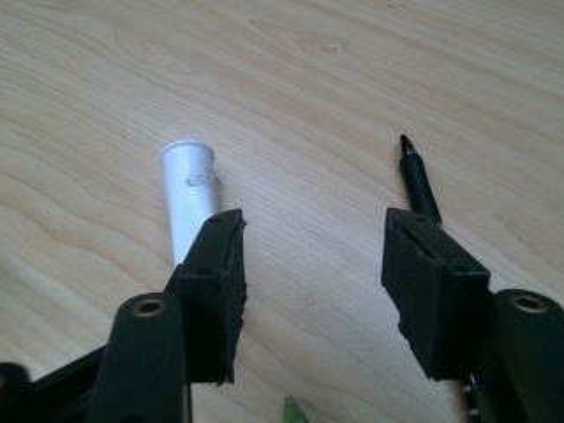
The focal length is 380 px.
Tell me how far into the scene the cylinder seen at column 192, row 198 sits, measured from the camera.
roughly 16.5 cm

Tell me the distance from the viewpoint to the black pen seen at column 418, row 182.
roughly 18.4 cm

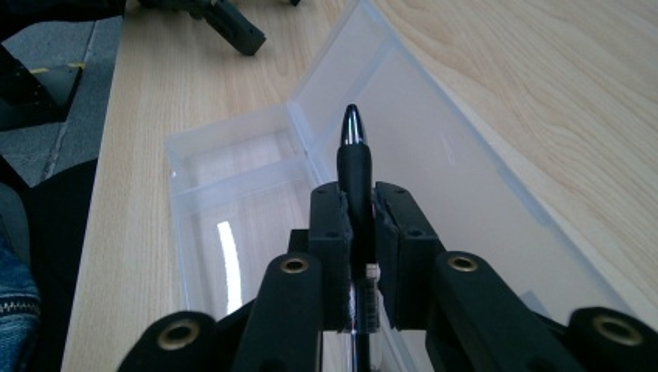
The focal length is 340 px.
Tell me how far into the scene pixel column 398, row 270 sits, measured from the camera.
roughly 7.5 cm

Tell me the distance from the viewpoint to pixel column 359, row 213.
roughly 9.4 cm

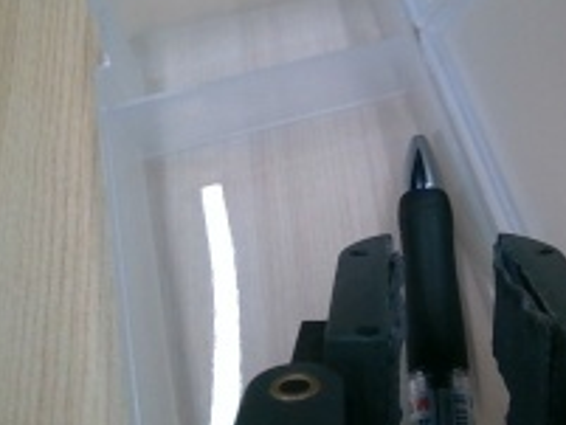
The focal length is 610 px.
Tell me how far into the scene the pen seen at column 432, row 285 sits, measured from the camera.
roughly 9.5 cm

Tell me the distance from the viewpoint to pixel column 353, row 130.
roughly 15.0 cm

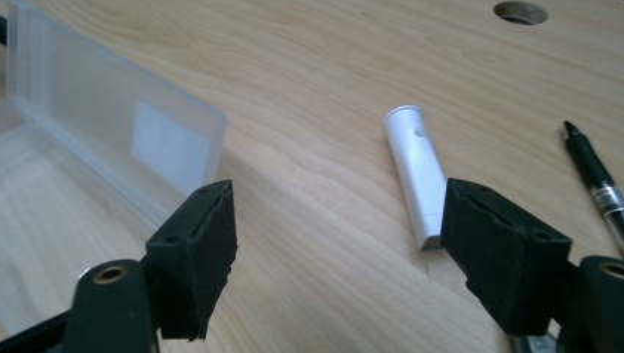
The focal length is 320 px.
Tell me how far into the scene the tube seen at column 417, row 169 sits, measured from the camera.
roughly 18.0 cm

Tell me the distance from the viewpoint to the pen seen at column 595, row 177.
roughly 18.8 cm

